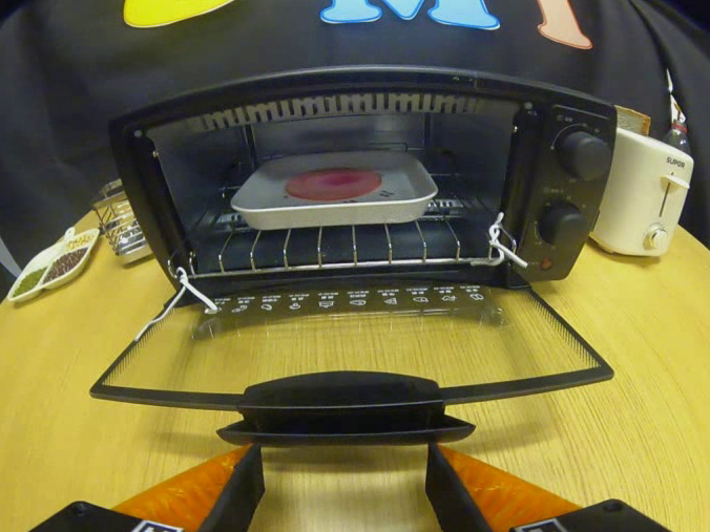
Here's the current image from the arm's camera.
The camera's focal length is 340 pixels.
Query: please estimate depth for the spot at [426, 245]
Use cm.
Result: 26.6
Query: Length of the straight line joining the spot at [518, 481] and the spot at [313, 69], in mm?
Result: 240
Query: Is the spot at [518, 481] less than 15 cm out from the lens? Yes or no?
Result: Yes.
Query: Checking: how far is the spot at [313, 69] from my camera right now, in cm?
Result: 16.3
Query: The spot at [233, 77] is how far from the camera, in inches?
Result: 6.5
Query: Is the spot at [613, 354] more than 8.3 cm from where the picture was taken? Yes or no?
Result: Yes.
